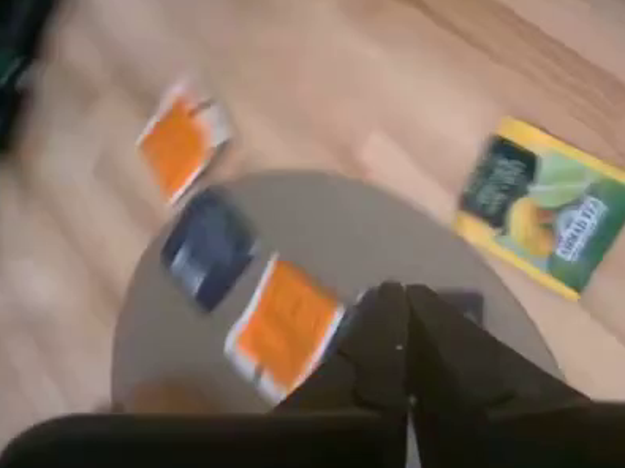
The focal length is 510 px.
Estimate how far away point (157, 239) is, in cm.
39.8
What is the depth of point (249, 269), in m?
0.35
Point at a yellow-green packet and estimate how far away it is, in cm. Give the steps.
Location: (549, 201)
Opposite edges: (476, 164), (611, 243)
Apparent span = sqrt((611 - 476)^2 + (243 - 164)^2) = 156 px
True span: about 7.5 cm
Distance from the camera = focal length * true span / apparent span = 510 * 7.5 / 156 = 24.5 cm
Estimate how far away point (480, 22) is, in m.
0.27
